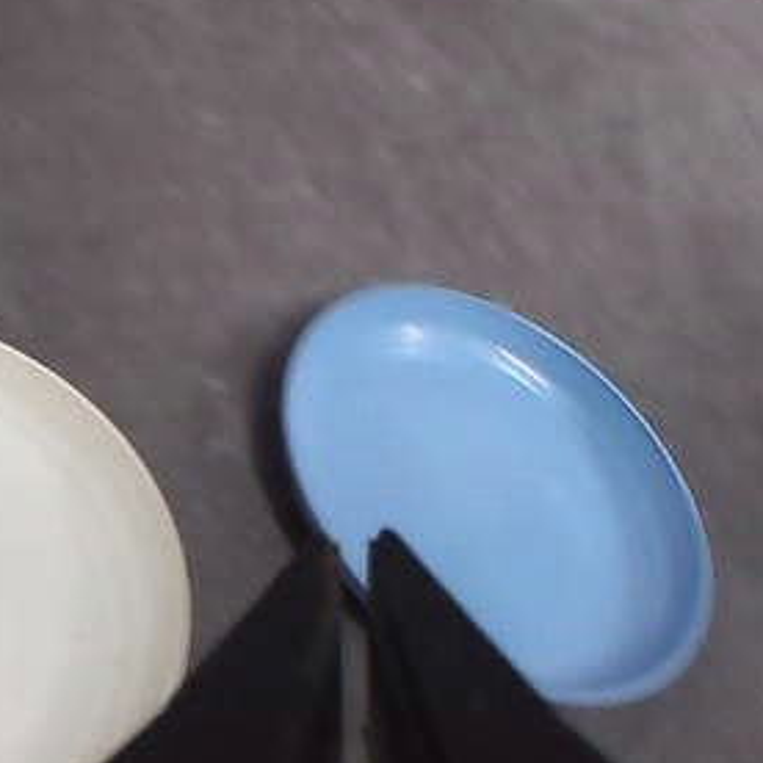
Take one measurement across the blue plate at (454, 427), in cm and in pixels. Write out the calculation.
Physical span ≈ 19.9 cm
Edge pixels: (291, 361), (709, 610)
Apparent span = sqrt((709 - 291)^2 + (610 - 361)^2) = 487 px
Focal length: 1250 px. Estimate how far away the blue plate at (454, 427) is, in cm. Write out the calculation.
Distance = focal length * physical span / apparent span = 1250 * 19.9 / 487 = 51.1 cm
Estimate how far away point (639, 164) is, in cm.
81.9
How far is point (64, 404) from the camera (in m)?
0.44
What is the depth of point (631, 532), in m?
0.55
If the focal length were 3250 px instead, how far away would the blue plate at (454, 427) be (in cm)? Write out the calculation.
Distance = focal length * physical span / apparent span = 3250 * 19.9 / 487 = 132.8 cm
